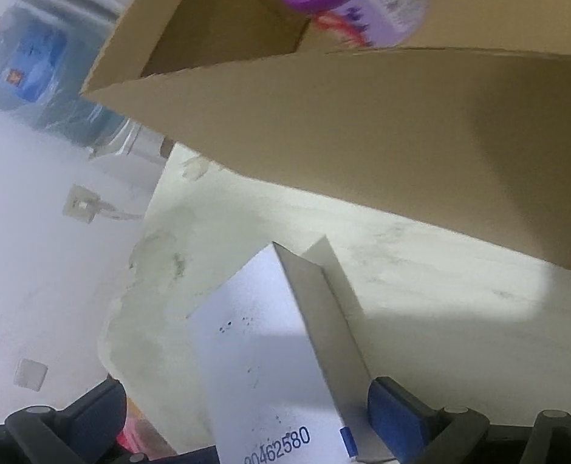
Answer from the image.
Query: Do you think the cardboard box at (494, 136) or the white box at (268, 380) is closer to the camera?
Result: The cardboard box.
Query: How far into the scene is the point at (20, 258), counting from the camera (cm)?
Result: About 101.2 cm.
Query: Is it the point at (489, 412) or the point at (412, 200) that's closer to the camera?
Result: The point at (489, 412).
